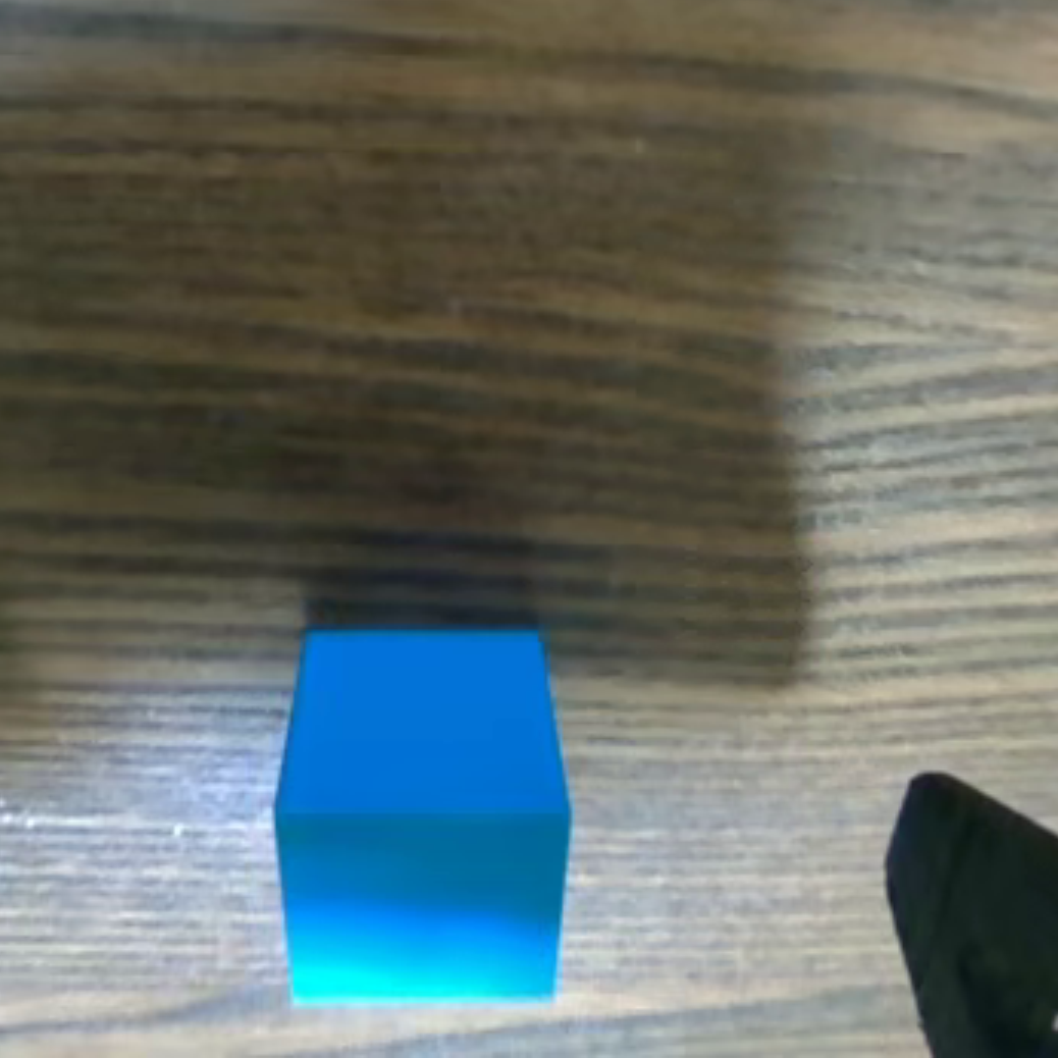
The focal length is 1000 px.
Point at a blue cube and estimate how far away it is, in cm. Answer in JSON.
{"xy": [423, 796], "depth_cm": 8.7}
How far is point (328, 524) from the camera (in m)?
0.102
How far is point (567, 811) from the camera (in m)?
0.086
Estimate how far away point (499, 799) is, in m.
0.087
